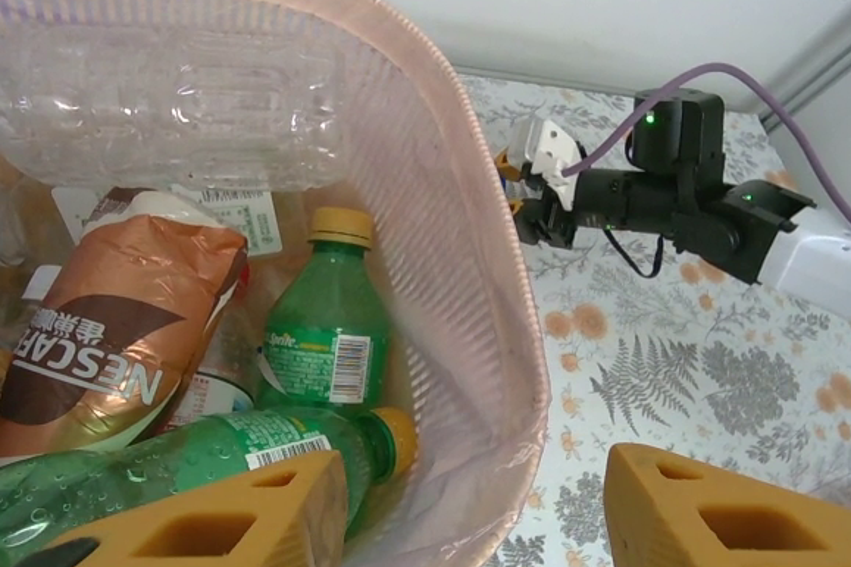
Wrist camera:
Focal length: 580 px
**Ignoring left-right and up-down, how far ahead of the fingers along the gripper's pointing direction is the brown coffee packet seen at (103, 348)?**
0.093 meters

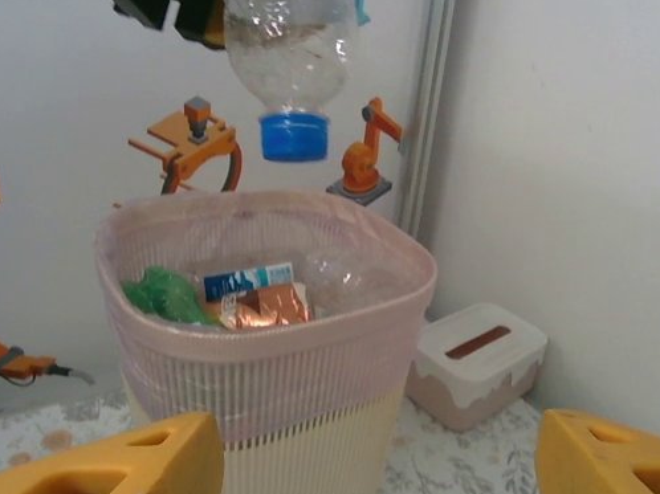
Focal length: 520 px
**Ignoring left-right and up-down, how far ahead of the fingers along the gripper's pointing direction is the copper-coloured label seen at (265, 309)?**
0.313 meters

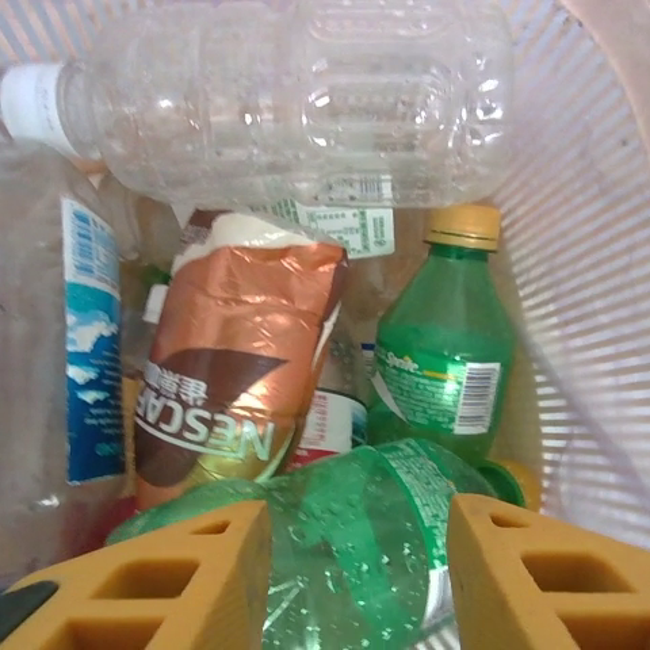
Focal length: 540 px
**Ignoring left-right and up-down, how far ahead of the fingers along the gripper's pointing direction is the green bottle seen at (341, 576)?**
0.032 meters

